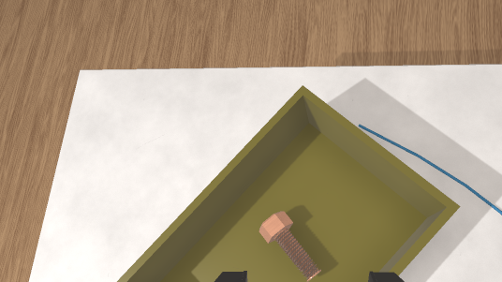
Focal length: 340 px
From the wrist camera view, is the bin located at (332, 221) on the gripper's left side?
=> No
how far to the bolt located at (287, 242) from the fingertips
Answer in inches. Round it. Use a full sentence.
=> Measured at the fingertips, my distance to the bolt located at (287, 242) is 10 inches.
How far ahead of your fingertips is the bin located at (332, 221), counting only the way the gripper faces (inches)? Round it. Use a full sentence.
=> For the fingertips to be even with the bin located at (332, 221), the arm must advance 9 inches.
